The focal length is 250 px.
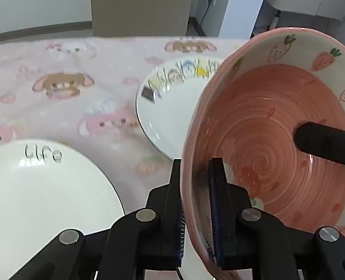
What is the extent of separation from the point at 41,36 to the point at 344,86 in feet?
6.505

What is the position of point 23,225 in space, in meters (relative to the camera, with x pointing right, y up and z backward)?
(-0.160, -0.098, -0.228)

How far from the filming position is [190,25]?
184.0 cm

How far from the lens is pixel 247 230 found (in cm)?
7.6

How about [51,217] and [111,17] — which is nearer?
[51,217]

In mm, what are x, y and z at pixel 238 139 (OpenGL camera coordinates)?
(37, 0, -137)

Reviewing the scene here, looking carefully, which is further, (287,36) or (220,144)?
(220,144)

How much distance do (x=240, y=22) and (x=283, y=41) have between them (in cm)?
153.3

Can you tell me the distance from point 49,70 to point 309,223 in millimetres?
400

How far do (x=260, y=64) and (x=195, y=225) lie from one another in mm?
83

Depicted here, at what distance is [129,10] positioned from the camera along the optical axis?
1.139 metres

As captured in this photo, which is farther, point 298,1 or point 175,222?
point 298,1

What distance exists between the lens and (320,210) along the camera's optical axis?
0.132 m

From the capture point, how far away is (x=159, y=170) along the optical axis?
29.2 cm

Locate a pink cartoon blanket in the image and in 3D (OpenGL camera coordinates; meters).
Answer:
(41, 94), at (-0.196, 0.061, -0.336)

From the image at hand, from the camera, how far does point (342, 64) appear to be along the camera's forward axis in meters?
0.105

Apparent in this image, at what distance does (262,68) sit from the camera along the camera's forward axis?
12.0cm

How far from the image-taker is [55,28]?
1624mm
